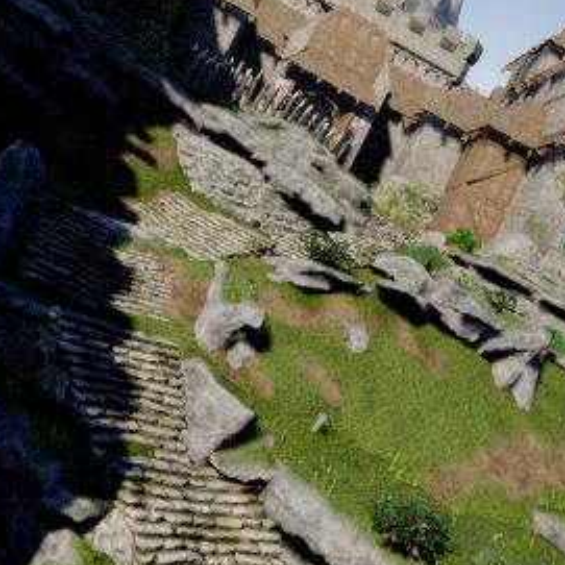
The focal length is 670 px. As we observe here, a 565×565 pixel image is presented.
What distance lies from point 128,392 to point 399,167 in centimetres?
2655

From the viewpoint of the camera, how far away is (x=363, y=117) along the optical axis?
38.3 metres

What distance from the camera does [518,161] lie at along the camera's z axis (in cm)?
3620

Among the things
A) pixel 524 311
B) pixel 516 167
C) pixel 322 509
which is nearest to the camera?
pixel 322 509

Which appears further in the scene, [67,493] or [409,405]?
[409,405]

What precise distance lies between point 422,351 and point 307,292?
4.78m

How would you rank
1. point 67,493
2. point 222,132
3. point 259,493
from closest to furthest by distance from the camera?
1. point 67,493
2. point 259,493
3. point 222,132

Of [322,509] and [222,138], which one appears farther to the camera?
[222,138]

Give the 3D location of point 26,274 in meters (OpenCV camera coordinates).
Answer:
(-6.81, -0.30, 18.64)

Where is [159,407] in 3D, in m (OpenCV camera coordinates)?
(-3.11, 3.18, 17.88)

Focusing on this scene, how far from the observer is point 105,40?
27.3 m

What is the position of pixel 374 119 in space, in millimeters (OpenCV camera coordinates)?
(5914, -10407, 41415)

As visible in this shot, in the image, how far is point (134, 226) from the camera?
2463 cm

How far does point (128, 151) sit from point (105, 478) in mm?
15793

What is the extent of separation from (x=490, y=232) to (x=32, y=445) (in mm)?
27851

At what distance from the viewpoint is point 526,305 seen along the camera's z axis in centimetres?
3160

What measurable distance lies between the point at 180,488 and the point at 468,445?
10244mm

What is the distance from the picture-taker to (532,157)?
3623 cm

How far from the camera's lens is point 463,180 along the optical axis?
3592 centimetres

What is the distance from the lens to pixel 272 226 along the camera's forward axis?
1187 inches

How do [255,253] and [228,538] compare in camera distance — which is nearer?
[228,538]

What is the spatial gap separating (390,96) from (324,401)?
2374cm

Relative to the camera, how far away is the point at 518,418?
79.7ft
